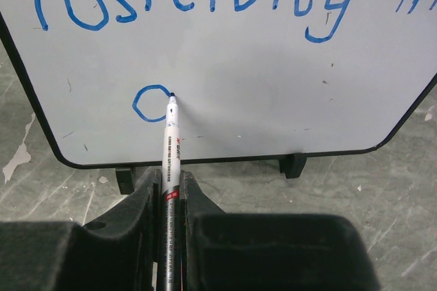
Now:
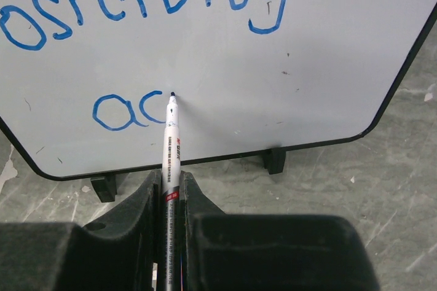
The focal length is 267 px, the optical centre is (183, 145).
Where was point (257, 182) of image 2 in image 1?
[273, 184]
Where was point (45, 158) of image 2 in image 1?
[71, 143]
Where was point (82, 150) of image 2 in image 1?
[112, 139]
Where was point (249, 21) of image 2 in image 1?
[307, 28]
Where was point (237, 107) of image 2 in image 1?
[274, 109]
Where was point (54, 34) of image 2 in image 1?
[117, 16]
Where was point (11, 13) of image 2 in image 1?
out of view
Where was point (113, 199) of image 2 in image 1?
[132, 192]
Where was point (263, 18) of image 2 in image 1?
[319, 27]
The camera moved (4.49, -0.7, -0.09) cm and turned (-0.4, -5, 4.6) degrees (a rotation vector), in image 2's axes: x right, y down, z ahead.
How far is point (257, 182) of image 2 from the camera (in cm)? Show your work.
Match in image 1: (273, 184)
Lens distortion: small
Without the rotation = (273, 184) rotated by (0.4, 5, -4.6) degrees = (303, 175)
Shift in x = 303 - 257 = 46 px
Pixels from centre = 303 - 183 = 120 px
Depth = (focal length * move right - pixels from centre * move ahead) / shift = (267 * 4.49 - 120 * (-0.09)) / 46 = (1198.83 - (-10.8)) / 46 = 1209.63 / 46 = 26.3 cm
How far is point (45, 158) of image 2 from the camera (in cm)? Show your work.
Match in image 1: (71, 143)
Lens distortion: small
Without the rotation = (71, 143) rotated by (0.4, 5, -4.6) degrees = (98, 149)
Shift in x = 98 - 45 = 53 px
Pixels from centre = 98 - 183 = -85 px
Depth = (focal length * move right - pixels from centre * move ahead) / shift = (267 * 4.49 - (-85) * (-0.09)) / 53 = (1198.83 - 7.65) / 53 = 1191.18 / 53 = 22.5 cm
